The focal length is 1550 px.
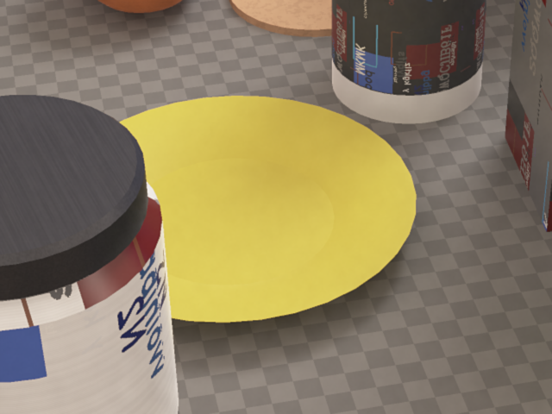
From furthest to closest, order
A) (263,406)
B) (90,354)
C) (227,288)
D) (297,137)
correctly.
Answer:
(297,137)
(227,288)
(263,406)
(90,354)

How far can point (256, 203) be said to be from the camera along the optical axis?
0.639 meters

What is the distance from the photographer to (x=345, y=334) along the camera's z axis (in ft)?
1.905

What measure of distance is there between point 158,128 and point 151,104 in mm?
40

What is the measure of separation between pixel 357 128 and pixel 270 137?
3.8 centimetres

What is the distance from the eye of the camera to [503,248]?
0.618m

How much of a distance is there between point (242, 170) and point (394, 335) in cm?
11.7

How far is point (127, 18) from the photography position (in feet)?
2.520

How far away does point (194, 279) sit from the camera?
0.602 metres

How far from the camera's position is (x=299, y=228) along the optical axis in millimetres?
625

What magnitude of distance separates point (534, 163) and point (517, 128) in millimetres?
26

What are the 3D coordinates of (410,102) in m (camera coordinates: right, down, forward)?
(0.059, -0.046, 0.682)

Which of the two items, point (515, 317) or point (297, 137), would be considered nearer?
point (515, 317)

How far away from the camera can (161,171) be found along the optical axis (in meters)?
0.657

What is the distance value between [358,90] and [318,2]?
3.71 inches

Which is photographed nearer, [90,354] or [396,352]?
[90,354]

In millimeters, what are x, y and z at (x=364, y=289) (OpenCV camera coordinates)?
(34, 32, 601)

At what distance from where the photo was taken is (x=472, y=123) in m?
0.688

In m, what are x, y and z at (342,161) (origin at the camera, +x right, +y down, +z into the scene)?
(0.028, -0.019, 0.650)

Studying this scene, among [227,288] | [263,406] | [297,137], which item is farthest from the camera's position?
[297,137]

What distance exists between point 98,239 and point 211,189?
258mm

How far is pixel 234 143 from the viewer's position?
0.668m

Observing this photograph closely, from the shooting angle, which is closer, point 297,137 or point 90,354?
point 90,354
